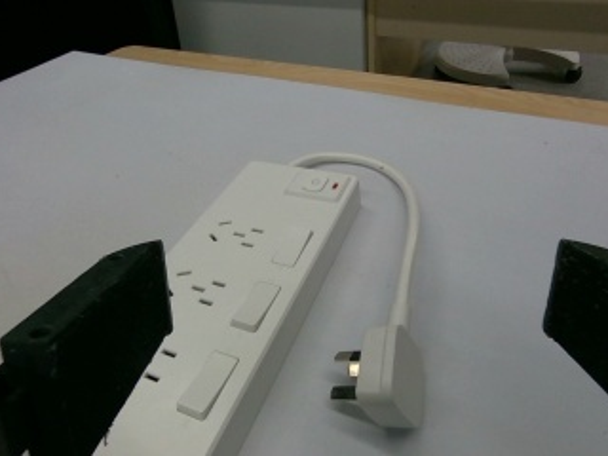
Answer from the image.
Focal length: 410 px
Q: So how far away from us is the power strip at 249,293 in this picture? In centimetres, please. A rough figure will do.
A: 21 centimetres.
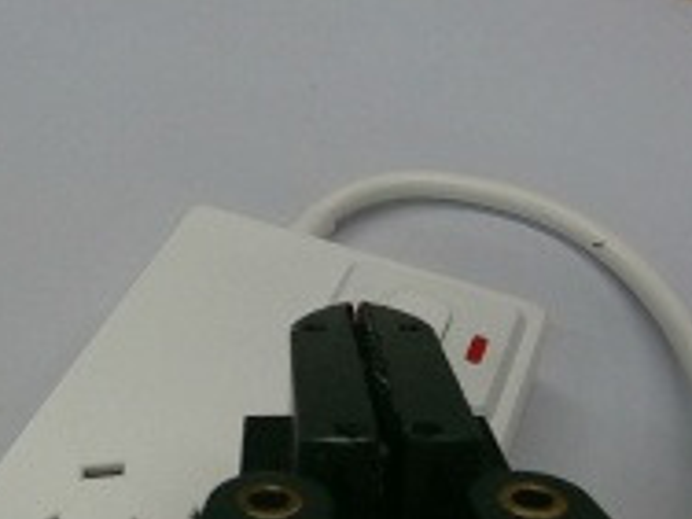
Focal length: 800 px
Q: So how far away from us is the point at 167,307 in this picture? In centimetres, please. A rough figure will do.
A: 17 centimetres.
